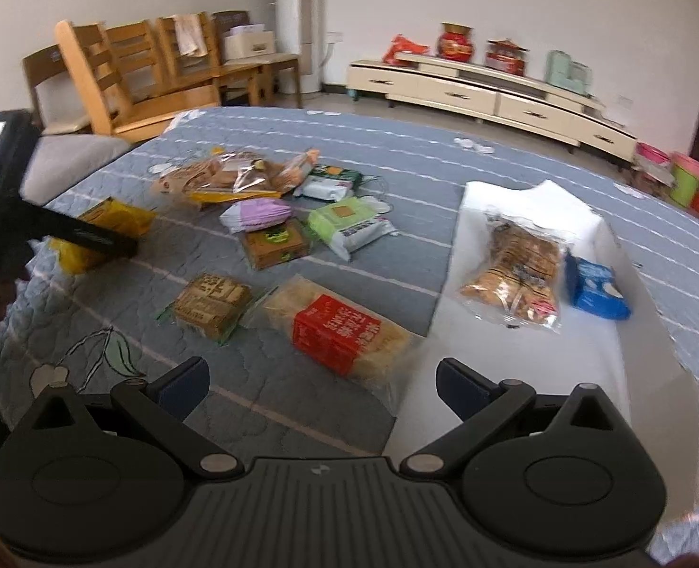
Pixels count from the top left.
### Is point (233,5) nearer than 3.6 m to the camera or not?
Yes.

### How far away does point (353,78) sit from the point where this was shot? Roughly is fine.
Approximately 2.3 m.

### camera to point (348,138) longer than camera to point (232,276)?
Yes.

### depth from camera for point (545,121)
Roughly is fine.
Approximately 1.9 m.

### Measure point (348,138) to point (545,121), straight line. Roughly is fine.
Approximately 2.2 m.

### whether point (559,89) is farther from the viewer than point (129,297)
Yes.

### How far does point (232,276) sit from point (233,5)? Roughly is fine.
Approximately 2.5 m.

